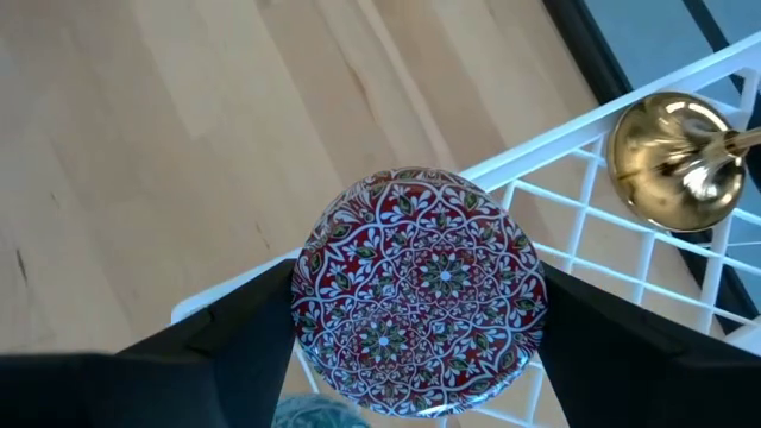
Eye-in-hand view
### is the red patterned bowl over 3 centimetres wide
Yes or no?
Yes

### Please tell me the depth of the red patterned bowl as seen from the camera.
Approximately 8.8 centimetres

